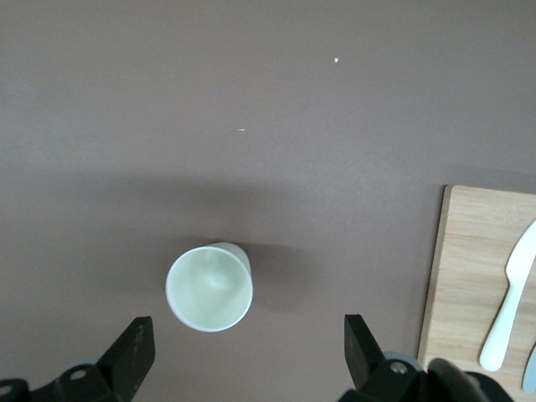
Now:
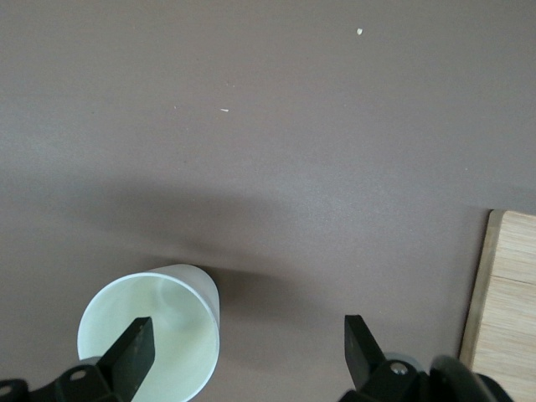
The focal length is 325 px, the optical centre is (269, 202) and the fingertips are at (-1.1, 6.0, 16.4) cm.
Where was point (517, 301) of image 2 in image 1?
[465, 251]
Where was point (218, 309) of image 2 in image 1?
[250, 271]
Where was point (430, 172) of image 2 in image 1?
[397, 161]
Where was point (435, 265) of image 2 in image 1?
[406, 229]
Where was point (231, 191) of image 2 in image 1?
[251, 187]
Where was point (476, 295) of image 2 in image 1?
[437, 248]
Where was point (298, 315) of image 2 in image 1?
[307, 272]
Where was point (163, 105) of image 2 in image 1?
[196, 131]
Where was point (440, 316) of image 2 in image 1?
[412, 266]
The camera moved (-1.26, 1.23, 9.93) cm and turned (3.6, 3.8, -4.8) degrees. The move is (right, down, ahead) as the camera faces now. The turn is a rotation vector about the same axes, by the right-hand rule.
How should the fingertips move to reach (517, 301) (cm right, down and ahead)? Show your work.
Same point in image 1: (465, 251)
Lens distortion: small
Corrected for the turn = (465, 251) rotated by (-3.6, -3.8, 4.8) degrees = (434, 285)
Shift in x = 434 - 517 = -83 px
Pixels from centre = 434 - 269 = 165 px
Depth = (focal length × move right - pixels from centre × move ahead) / shift = (325 × (-1.26) - 165 × 9.93) / (-83) = (-409.5 - 1638.45) / (-83) = -2047.95 / (-83) = 24.7 cm
Right of the camera ≈ 19.0 cm
Down from the camera ≈ 7.7 cm
Offset = (right, down, depth) - fingertips = (19.0, 7.7, 24.7) - (-1.1, 6.0, 16.4) = (20.1, 1.7, 8.3) cm
Would closing now pinch that exact spot? no
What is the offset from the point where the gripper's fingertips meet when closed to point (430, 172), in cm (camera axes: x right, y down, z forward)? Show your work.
Same point in image 1: (397, 161)
Lens distortion: small
Corrected for the turn = (397, 161) rotated by (-3.6, -3.8, 4.8) degrees = (374, 192)
Shift in x = 374 - 430 = -56 px
Pixels from centre = 374 - 269 = 105 px
Depth = (focal length × move right - pixels from centre × move ahead) / shift = (325 × (-1.26) - 105 × 9.93) / (-56) = (-409.5 - 1042.65) / (-56) = -1452.15 / (-56) = 25.9 cm
Right of the camera = (x - centre x) × depth / focal length = (430 - 269) × 25.9 / 325 = 12.8 cm
Down from the camera = (y - centre y) × depth / focal length = (172 - 202) × 25.9 / 325 = -2.4 cm
Offset = (right, down, depth) - fingertips = (12.8, -2.4, 25.9) - (-1.1, 6.0, 16.4) = (13.9, -8.4, 9.5) cm
Would closing now pinch that exact spot? no
